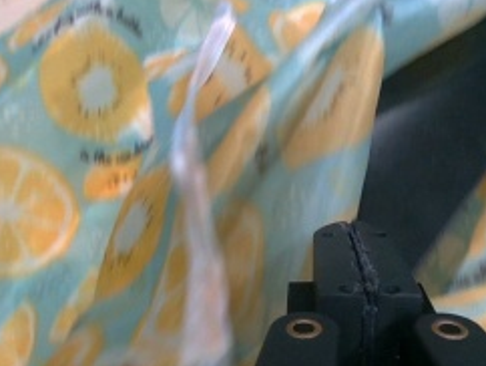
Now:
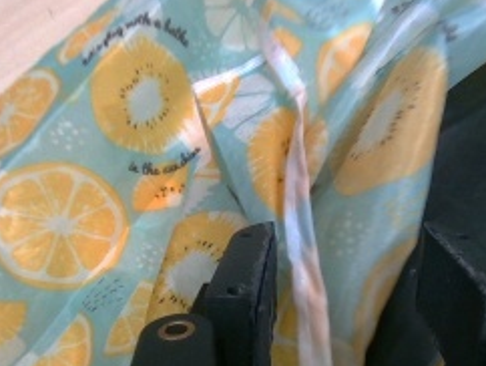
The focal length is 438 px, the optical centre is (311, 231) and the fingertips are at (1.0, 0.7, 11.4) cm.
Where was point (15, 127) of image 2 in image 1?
out of view
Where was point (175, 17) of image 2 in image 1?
[129, 6]
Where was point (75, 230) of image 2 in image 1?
[21, 217]
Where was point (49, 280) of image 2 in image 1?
out of view
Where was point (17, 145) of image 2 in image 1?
out of view
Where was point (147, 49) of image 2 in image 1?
[99, 37]
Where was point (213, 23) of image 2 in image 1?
[168, 15]
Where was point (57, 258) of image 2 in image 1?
[1, 245]
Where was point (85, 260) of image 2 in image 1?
[32, 248]
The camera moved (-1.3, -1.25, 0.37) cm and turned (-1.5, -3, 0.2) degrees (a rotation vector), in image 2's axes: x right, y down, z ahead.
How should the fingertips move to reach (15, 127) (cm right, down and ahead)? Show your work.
Same point in image 1: out of view, so can't triangulate
Estimated depth ≈ 19.4 cm
Right of the camera ≈ -13.3 cm
Down from the camera ≈ -4.7 cm
From the fingertips = (right, down, depth) − fingertips = (-13.3, -4.7, 19.4) − (1.0, 0.7, 11.4) = (-14.3, -5.4, 8.0) cm
Would the fingertips close on that exact spot? no
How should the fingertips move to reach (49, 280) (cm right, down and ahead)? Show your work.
Same point in image 1: out of view, so can't triangulate
Estimated depth ≈ 17.7 cm
Right of the camera = (x − centre x) × depth ÷ focal length = (49 − 311) × 17.7 ÷ 438 = -10.6 cm
Down from the camera = (y − centre y) × depth ÷ focal length = (280 − 231) × 17.7 ÷ 438 = 2.0 cm
From the fingertips = (right, down, depth) − fingertips = (-10.6, 2.0, 17.7) − (1.0, 0.7, 11.4) = (-11.6, 1.3, 6.3) cm
Would the fingertips close on that exact spot? no
